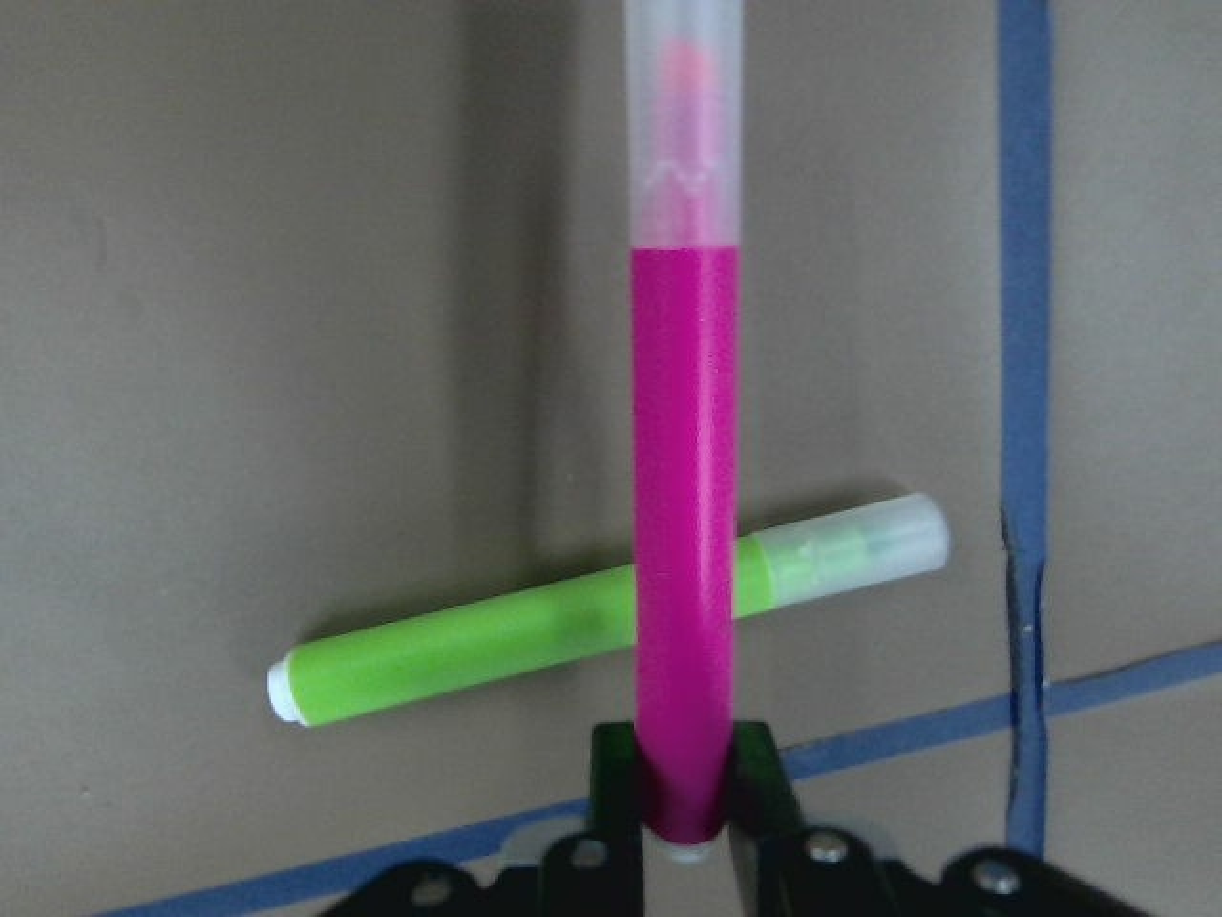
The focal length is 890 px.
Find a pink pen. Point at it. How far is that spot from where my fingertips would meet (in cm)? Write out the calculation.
Where the fingertips would meet: at (680, 778), depth ≈ 16.0 cm
Pink pen: at (684, 42), depth ≈ 11.4 cm
Ahead = object depth - fingertip depth = 11.4 - 16.0 = -4.6 cm
Right of the fingertips ≈ -0.3 cm
Down from the fingertips ≈ -11.1 cm
Straight-line distance = √(ahead² + right² + down²) = √((-4.6)² + (-0.3)² + (-11.1)²) = 12.0 cm
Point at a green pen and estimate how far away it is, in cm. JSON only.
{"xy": [333, 679], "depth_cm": 17.0}
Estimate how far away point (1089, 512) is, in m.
0.189
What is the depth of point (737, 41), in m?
0.122
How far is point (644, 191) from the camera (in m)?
0.119
